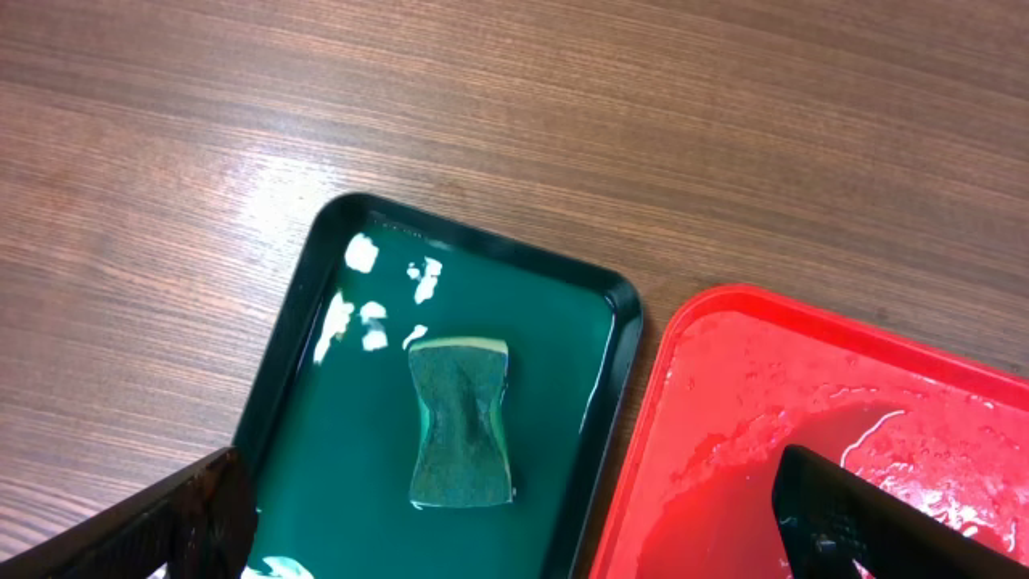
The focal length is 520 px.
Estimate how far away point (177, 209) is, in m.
0.324
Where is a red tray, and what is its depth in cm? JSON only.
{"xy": [777, 375], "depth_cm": 31.7}
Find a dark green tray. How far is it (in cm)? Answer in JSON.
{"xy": [327, 435], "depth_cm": 30.4}
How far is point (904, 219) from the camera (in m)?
0.337
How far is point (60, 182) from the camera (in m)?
0.325
